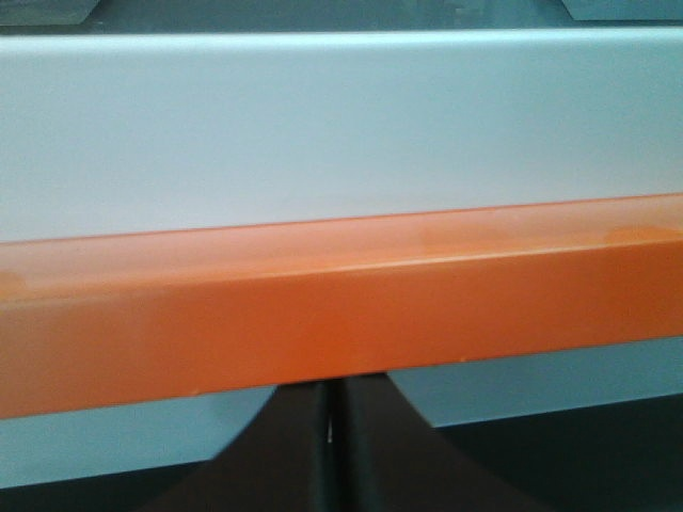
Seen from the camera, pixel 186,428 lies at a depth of 15 centimetres.
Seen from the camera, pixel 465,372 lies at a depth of 18 centimetres.
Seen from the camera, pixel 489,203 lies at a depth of 12 centimetres.
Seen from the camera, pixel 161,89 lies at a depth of 10 centimetres.
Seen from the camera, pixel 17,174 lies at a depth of 10 centimetres.
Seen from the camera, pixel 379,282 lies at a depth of 9 centimetres.
